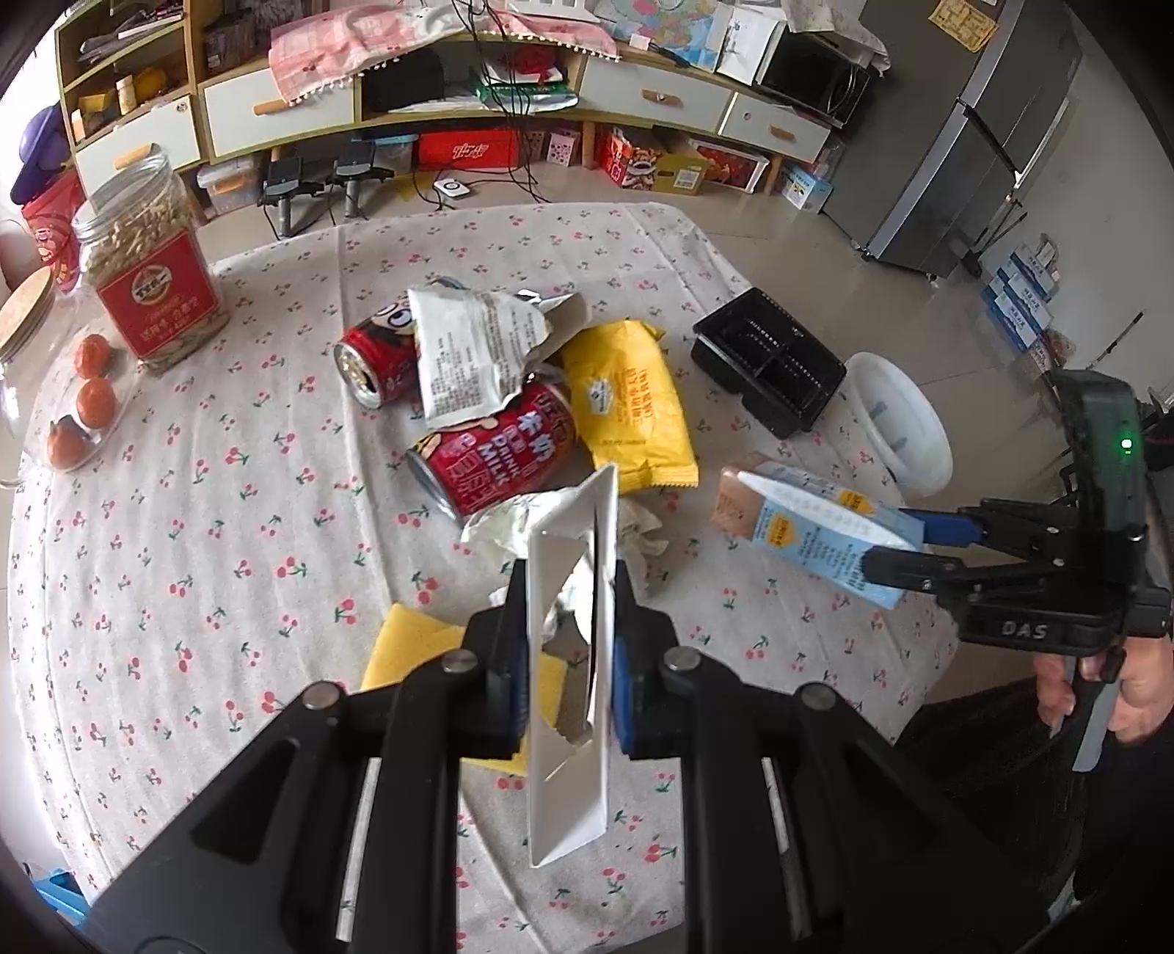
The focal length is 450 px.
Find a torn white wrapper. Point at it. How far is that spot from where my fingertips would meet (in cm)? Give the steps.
Where the fingertips would meet: pixel (567, 579), depth ≈ 13.1 cm
Torn white wrapper: pixel (470, 353), depth ≈ 23.3 cm
Forward = object depth − fingertip depth = 23.3 − 13.1 = 10.2 cm
Right of the fingertips ≈ -5.2 cm
Down from the fingertips ≈ -9.3 cm
Straight-line distance = √(forward² + right² + down²) = √(10.2² + (-5.2)² + (-9.3)²) = 14.8 cm
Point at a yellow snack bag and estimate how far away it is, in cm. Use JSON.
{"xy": [635, 404], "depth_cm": 26.6}
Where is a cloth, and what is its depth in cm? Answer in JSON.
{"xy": [746, 636], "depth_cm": 24.4}
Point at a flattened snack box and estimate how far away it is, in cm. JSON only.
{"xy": [571, 661], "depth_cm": 22.1}
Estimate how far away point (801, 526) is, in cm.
20.5
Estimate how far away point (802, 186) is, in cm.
136.1
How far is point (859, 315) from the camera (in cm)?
110.5
